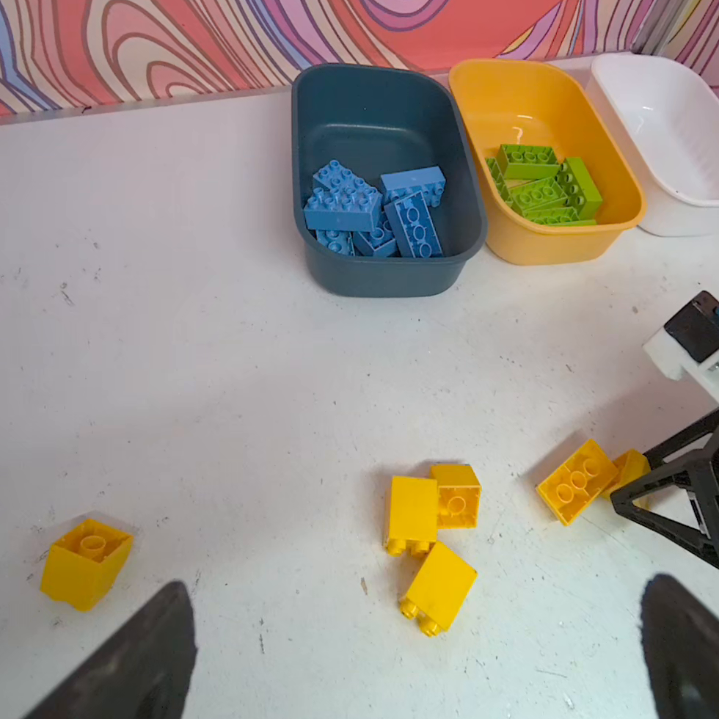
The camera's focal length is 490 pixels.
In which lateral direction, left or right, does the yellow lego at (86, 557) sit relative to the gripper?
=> left
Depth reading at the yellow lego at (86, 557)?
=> approx. 28.1 cm
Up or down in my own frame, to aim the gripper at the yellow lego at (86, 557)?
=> down
